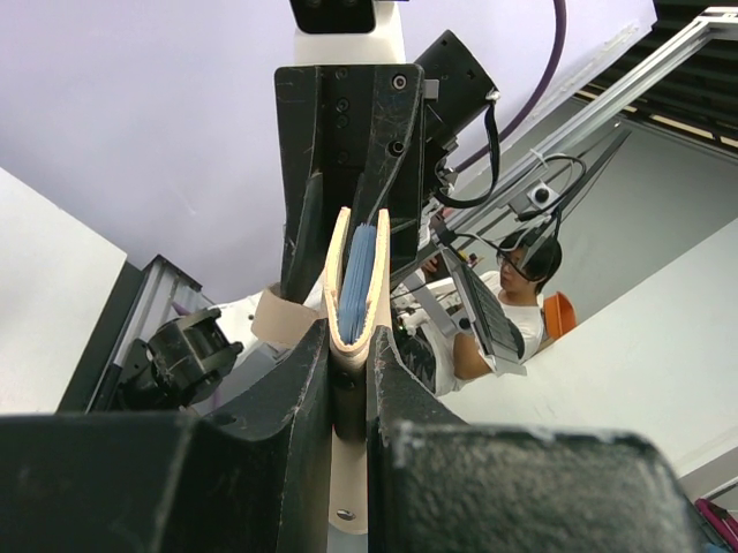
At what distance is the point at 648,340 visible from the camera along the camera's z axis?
239.9 centimetres

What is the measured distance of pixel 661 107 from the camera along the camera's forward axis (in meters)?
3.438

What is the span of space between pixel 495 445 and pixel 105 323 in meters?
0.651

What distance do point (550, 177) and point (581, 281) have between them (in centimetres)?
250.7

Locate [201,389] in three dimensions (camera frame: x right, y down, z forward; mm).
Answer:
(-174, 114, 477)

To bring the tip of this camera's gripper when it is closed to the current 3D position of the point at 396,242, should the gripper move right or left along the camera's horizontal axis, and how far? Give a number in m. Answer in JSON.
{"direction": "right", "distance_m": 0.021}

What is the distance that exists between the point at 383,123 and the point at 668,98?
13.182ft

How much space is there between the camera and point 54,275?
0.559 m

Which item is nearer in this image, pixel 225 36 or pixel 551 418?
pixel 225 36

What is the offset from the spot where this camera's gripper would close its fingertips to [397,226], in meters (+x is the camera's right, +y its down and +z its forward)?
(0.021, -0.046, 0.088)

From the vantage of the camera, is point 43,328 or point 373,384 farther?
point 43,328

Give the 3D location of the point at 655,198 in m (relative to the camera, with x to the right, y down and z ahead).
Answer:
(2.006, -0.575, 3.116)

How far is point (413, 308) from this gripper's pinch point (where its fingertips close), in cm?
142.2

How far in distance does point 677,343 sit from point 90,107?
2.664 meters

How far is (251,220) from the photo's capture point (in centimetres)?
77.2

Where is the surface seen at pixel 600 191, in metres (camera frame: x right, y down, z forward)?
(1.797, -0.691, 3.464)

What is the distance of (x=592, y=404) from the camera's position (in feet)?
7.628

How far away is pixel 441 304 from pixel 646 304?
220.2 cm

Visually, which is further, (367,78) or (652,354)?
(652,354)

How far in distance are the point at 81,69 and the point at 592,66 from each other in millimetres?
820

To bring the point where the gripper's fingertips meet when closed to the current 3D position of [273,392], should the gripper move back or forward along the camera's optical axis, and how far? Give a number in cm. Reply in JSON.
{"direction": "back", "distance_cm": 6.1}

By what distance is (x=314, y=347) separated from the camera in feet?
0.387

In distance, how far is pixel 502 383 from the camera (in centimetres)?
267.2

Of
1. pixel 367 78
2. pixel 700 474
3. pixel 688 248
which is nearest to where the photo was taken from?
pixel 367 78

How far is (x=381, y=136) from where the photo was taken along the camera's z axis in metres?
0.208

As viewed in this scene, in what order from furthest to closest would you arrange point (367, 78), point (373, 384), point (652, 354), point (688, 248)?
point (688, 248) > point (652, 354) > point (367, 78) > point (373, 384)

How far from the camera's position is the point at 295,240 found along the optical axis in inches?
7.79
